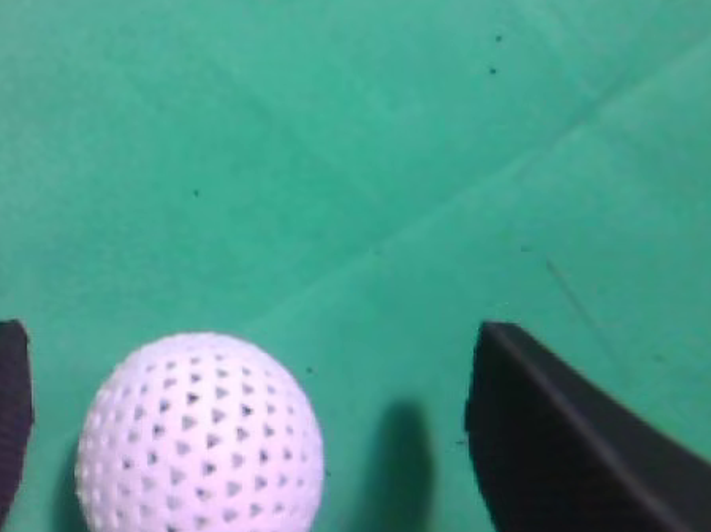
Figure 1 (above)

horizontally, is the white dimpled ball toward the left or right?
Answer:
left
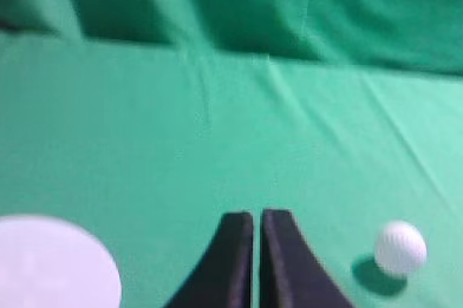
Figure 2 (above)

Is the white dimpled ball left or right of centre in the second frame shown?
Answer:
right
